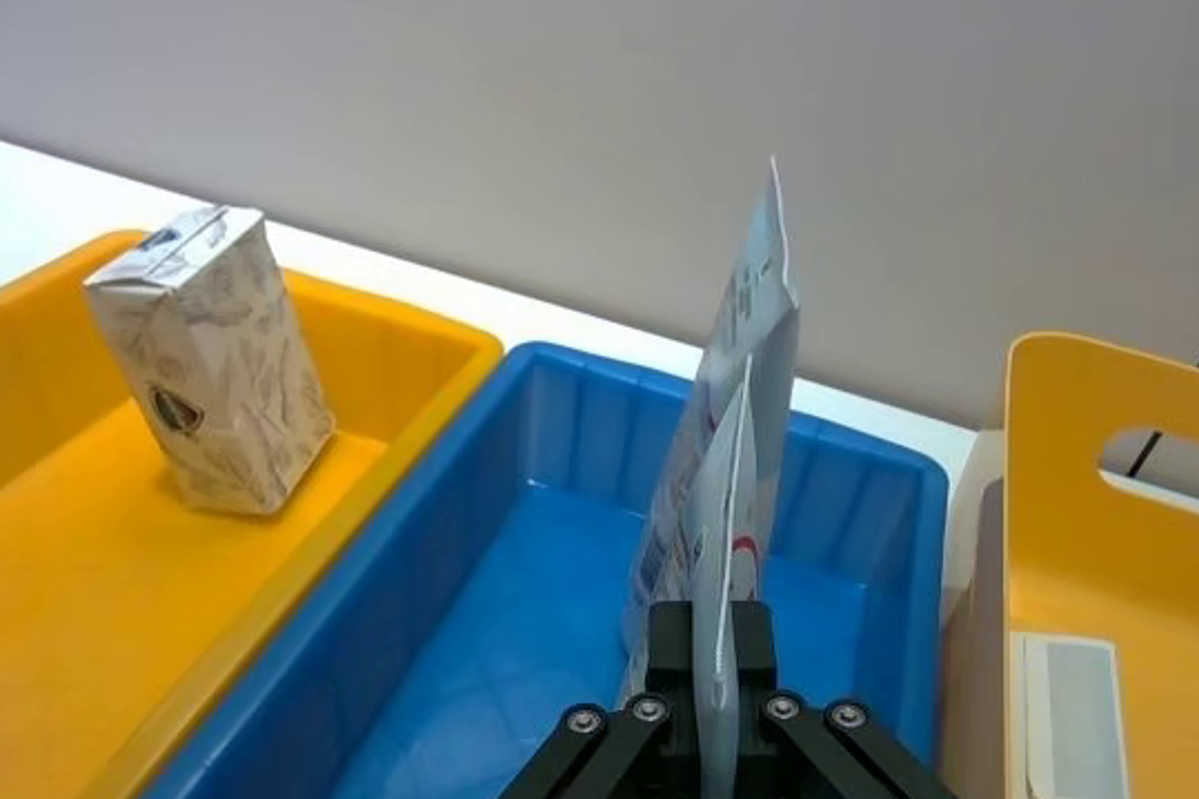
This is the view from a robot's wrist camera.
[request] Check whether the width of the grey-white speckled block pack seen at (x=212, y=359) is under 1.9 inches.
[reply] No
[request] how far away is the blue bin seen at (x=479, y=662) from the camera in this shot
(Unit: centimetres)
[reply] About 31.5 centimetres from the camera.
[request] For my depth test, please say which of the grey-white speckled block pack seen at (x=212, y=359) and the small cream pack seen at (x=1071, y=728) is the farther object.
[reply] Looks like the grey-white speckled block pack.
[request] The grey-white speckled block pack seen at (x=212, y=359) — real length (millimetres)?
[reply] around 104 millimetres
